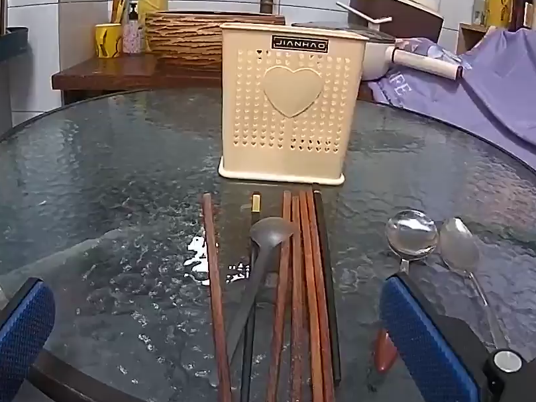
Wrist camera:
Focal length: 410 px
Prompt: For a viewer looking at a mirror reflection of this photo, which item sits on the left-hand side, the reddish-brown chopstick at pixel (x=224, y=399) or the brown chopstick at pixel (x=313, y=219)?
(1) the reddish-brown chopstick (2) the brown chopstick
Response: 2

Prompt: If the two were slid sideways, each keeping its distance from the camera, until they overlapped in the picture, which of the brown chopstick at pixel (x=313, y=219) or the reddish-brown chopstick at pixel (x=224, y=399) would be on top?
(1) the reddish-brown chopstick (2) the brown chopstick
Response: 1

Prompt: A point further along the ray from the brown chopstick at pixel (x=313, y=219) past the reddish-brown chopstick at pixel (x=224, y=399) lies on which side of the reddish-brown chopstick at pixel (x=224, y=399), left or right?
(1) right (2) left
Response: 2

